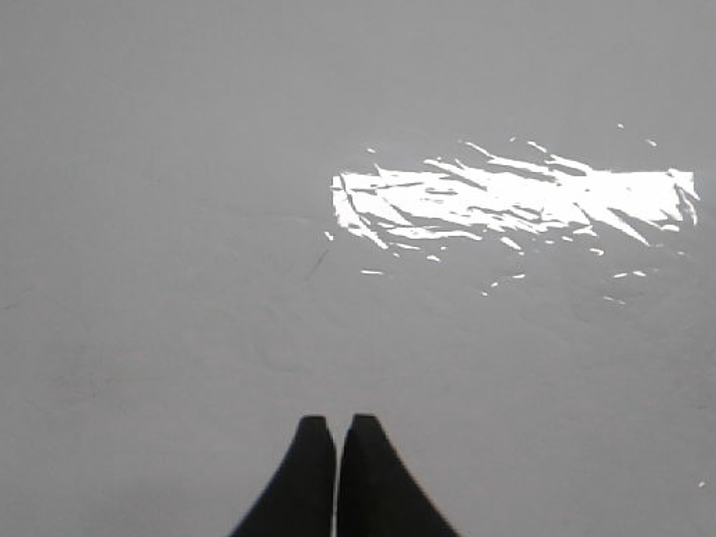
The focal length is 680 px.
sideways alignment to the bare whiteboard located at x=100, y=188 (cm; positive means right) = -10
the bare whiteboard located at x=100, y=188 distance along gripper axis (cm) = 19
